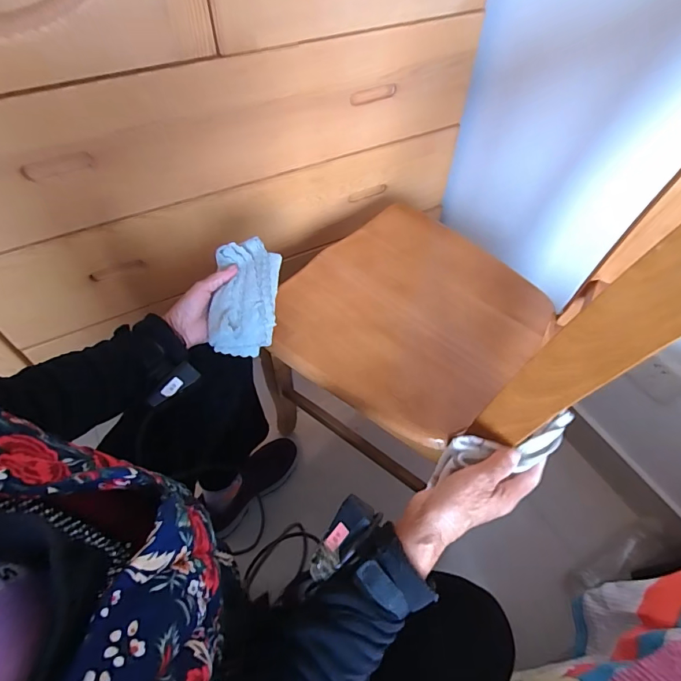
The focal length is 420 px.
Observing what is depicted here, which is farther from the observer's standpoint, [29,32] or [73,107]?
[73,107]

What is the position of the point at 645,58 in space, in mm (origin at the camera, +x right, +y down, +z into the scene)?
(427, -395, 591)

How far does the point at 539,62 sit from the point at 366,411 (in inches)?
24.63

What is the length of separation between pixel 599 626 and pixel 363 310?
494 mm

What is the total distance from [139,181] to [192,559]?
0.583 m

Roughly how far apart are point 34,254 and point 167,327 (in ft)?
1.080

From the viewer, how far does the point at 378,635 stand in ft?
1.108

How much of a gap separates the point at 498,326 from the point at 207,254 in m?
0.534

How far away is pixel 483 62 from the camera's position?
750 mm

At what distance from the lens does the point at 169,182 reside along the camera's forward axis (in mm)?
679

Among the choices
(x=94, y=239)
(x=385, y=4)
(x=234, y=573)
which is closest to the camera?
(x=234, y=573)

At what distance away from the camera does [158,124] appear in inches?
23.95

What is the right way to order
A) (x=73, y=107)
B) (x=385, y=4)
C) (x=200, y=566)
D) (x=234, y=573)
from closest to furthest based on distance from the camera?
(x=200, y=566) → (x=234, y=573) → (x=73, y=107) → (x=385, y=4)

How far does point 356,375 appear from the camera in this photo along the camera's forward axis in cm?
58.4

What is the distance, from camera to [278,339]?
62.3 cm

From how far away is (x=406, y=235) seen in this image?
2.433 ft

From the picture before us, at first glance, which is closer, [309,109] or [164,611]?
[164,611]

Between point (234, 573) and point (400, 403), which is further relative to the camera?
point (400, 403)

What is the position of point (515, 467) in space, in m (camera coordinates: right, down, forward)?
(0.167, 0.121, 0.402)

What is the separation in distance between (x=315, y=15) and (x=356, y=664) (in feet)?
2.485

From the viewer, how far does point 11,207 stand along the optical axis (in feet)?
1.976

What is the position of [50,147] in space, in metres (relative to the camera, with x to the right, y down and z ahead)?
(-0.394, -0.262, 0.573)

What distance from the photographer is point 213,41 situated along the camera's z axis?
568 millimetres
